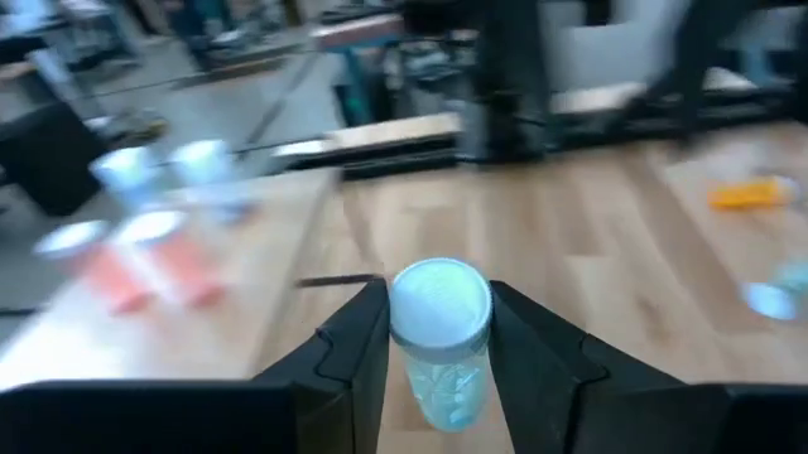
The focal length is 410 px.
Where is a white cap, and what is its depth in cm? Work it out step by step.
Location: (442, 304)
Endpoints: (441, 259), (441, 362)
Size in the image = 362 - 259 = 103 px
Physical size ≈ 2.5 cm
Distance from the camera = focal length × physical size / size in the image = 410 × 2.5 / 103 = 10.0 cm
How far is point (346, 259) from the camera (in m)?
0.49
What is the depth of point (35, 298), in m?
2.06
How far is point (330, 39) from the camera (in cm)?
147.4
